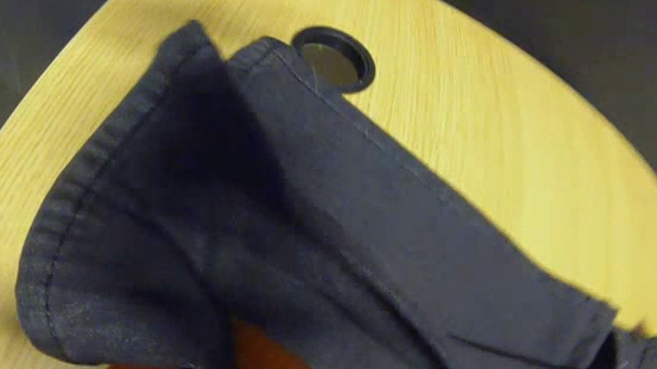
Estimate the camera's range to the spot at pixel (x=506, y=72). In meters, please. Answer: Its depth is about 0.273 m.
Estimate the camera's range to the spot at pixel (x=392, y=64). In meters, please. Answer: Its depth is about 0.218 m.
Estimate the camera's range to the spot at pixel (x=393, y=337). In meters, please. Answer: Its depth is about 0.155 m.
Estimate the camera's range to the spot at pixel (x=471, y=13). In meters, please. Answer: Its depth is about 0.321 m.
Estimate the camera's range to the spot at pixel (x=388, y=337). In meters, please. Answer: Its depth is about 0.155 m.
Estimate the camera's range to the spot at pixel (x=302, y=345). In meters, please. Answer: Its depth is about 0.140 m.
